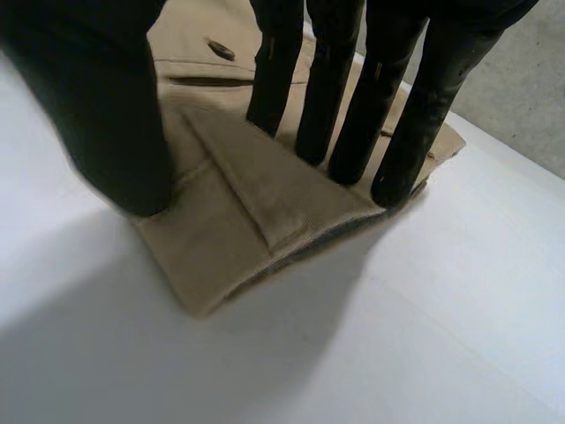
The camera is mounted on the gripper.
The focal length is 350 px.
<question>At what distance from the camera does the surface at (455, 119) appear? Tell me briefly.</question>
<answer>Looks like 57.5 centimetres.</answer>
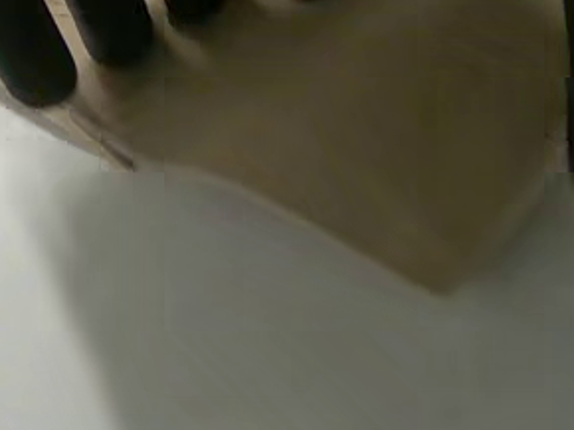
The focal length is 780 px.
<question>At what distance from the camera does the surface at (92, 395) appear? Tell me briefly.</question>
<answer>Looks like 14.4 centimetres.</answer>
